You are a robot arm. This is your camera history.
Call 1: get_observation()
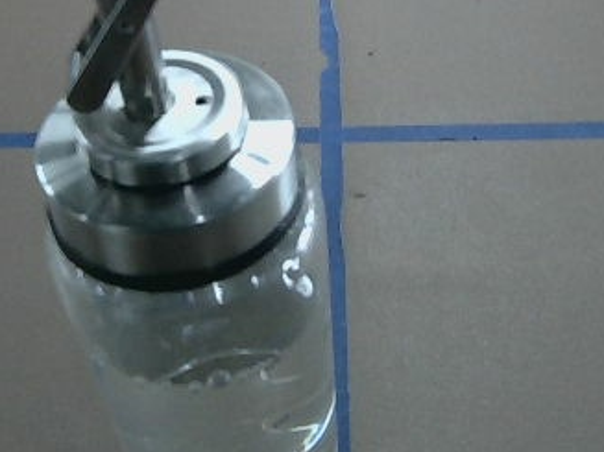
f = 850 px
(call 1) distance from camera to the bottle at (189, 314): 17 cm
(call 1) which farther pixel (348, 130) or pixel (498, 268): Pixel (348, 130)
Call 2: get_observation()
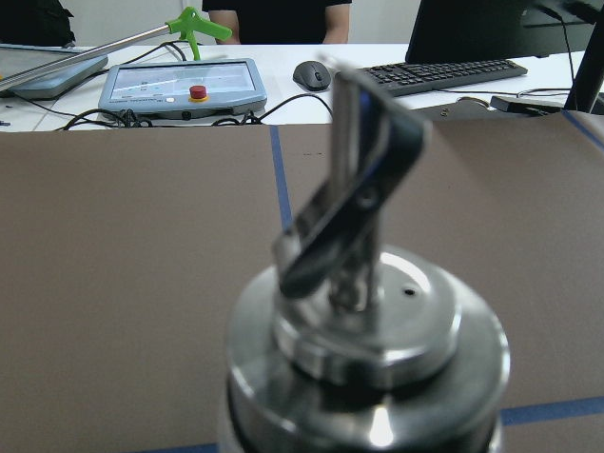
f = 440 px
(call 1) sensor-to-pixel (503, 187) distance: 37 cm
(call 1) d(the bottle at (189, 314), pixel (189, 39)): 30 cm
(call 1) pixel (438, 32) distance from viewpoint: 44 cm
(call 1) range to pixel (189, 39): 44 cm
